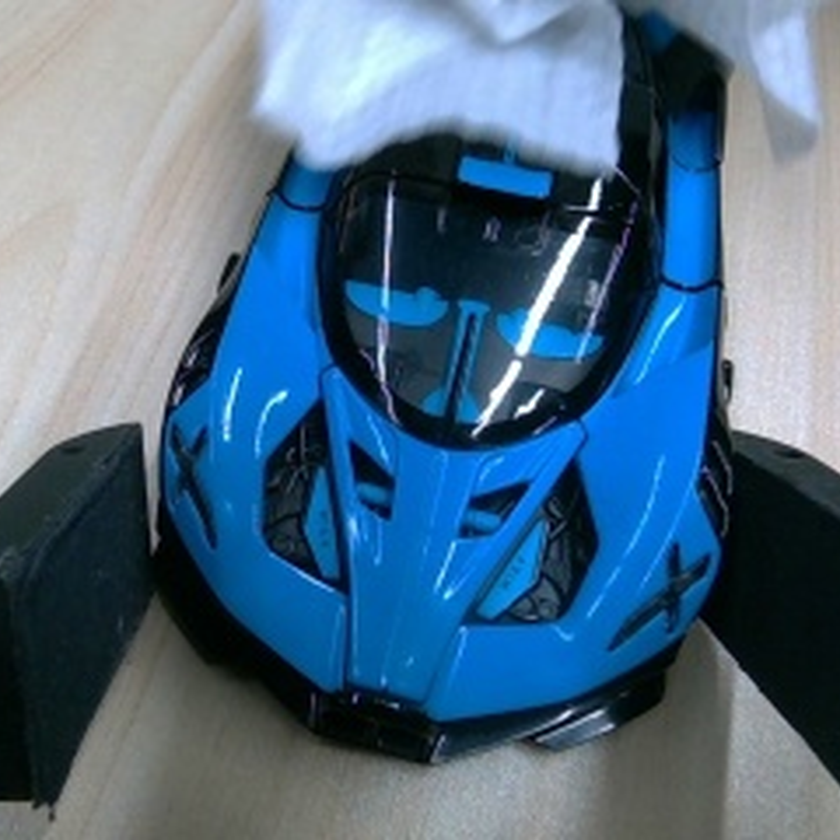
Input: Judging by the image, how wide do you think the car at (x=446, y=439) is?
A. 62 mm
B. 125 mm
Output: A
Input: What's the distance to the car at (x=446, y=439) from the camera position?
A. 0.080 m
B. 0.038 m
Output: A
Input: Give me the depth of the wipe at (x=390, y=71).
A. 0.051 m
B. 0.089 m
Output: B
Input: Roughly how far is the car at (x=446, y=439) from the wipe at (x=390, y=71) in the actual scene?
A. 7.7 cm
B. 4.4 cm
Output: B
